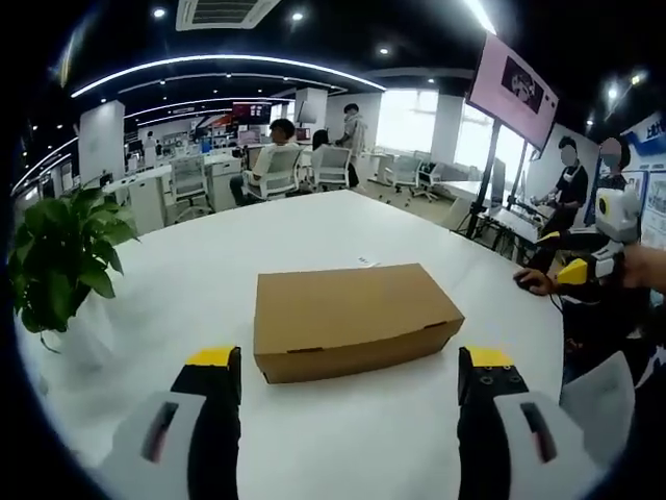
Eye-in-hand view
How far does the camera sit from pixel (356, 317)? Looks like 27.5 cm.
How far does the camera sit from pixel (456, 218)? Looks like 200.9 cm.
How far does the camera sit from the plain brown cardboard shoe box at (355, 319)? Looks like 27.2 cm.
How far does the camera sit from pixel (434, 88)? Looks like 366.4 cm.
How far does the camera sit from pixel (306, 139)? Looks like 329.2 cm.
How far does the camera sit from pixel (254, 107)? Looks like 245.3 cm.
